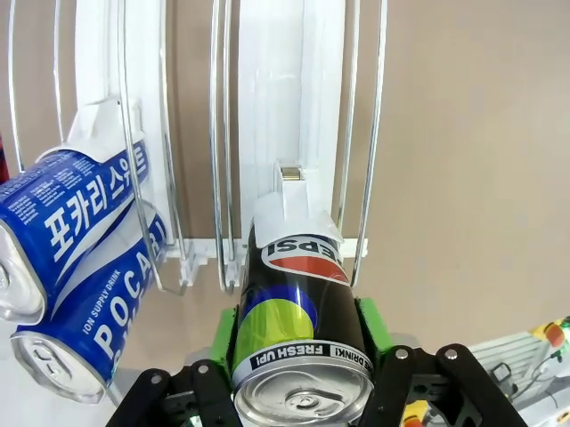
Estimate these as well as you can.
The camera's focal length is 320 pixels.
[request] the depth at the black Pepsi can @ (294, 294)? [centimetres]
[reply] 12.3 centimetres
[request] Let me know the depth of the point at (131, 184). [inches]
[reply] 6.8 inches
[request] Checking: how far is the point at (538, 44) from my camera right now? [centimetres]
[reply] 17.9 centimetres
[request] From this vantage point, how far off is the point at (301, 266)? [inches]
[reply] 5.4 inches
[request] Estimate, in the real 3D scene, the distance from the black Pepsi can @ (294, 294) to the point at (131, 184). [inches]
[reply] 4.7 inches
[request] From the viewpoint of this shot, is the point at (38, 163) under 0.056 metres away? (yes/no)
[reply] no
